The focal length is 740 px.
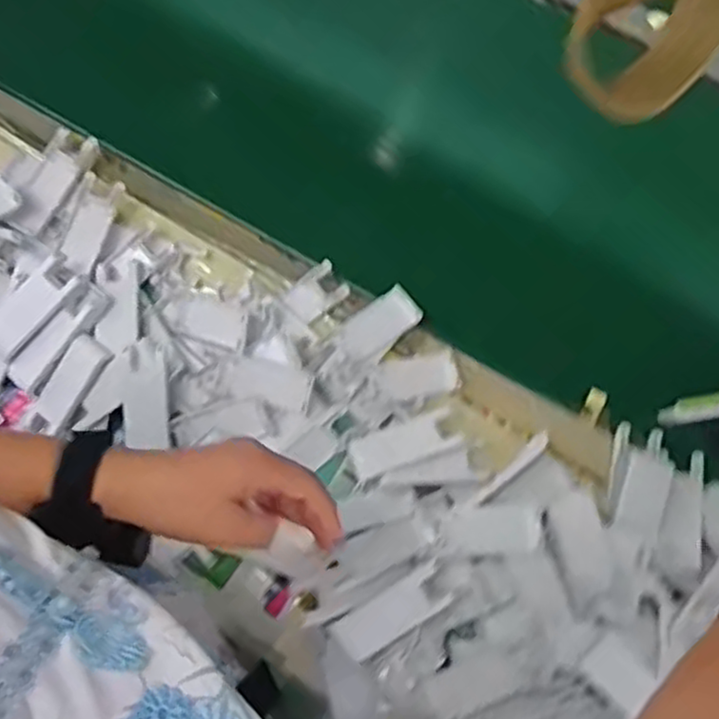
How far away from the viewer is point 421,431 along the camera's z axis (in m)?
0.639

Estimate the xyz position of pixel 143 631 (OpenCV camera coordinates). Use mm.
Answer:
(-89, 112, 306)

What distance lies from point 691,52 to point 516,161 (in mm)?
903

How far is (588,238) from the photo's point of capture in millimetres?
979

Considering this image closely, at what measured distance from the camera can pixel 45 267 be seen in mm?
665

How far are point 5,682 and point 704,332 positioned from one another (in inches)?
33.10

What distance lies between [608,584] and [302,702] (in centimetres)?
26.8

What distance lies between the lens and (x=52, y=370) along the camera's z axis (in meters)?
0.656

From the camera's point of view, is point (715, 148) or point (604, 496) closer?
point (604, 496)

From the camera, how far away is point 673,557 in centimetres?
61.5

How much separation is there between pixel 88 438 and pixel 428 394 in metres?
0.328

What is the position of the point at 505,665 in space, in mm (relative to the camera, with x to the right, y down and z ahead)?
(120, 251, 603)

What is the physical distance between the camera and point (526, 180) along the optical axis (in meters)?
1.043

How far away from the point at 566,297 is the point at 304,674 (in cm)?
60.4

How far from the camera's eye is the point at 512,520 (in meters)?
0.611

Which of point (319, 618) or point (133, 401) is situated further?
point (133, 401)

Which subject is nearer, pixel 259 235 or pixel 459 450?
pixel 459 450

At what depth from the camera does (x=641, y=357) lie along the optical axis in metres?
0.910

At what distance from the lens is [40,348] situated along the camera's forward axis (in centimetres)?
66.0

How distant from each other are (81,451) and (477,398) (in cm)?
37.4

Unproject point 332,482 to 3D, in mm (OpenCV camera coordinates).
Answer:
(-24, 109, 656)

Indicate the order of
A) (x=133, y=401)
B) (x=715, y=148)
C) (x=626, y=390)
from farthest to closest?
(x=626, y=390) → (x=715, y=148) → (x=133, y=401)

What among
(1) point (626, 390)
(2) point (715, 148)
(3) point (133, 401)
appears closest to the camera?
(3) point (133, 401)
